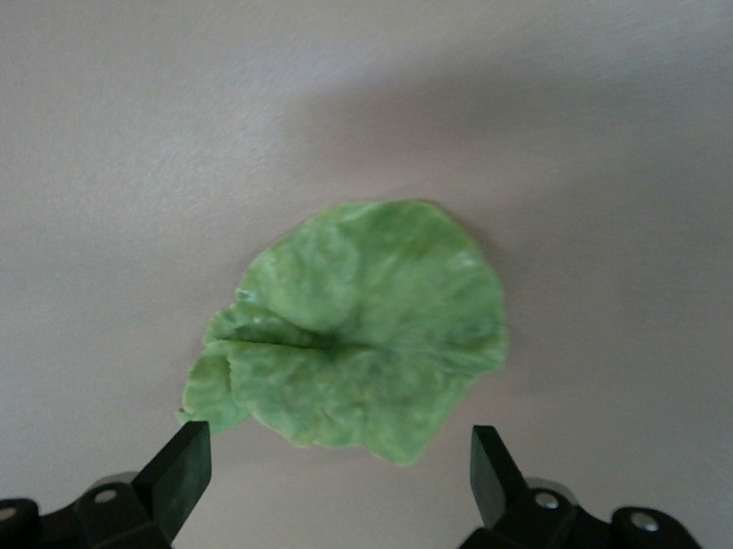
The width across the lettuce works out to 5 inches.
